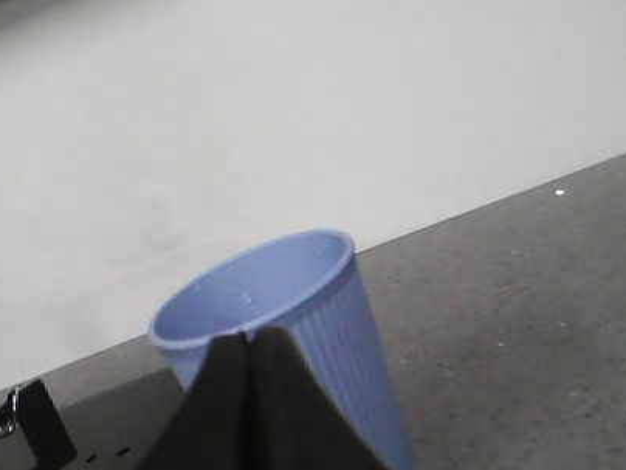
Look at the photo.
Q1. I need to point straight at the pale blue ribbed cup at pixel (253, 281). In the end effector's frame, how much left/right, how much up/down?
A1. 0.1 cm to the right, 8.2 cm down.

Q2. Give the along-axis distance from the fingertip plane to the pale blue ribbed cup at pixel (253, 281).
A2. ~18.7 cm.

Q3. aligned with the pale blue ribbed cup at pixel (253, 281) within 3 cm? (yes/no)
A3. No.

